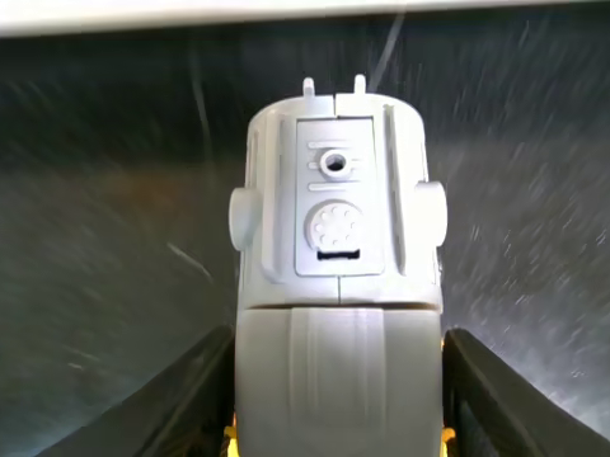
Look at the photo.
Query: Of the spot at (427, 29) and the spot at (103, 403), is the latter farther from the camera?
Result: nope
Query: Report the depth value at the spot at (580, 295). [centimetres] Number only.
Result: 19.2
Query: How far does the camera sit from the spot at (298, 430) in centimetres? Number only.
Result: 7.9
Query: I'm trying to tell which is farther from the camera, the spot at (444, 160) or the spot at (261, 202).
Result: spot at (444, 160)
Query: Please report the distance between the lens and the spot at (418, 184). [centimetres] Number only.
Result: 8.8
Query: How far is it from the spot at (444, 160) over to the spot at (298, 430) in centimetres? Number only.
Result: 16.4
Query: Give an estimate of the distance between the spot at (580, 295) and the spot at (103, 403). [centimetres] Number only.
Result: 22.9
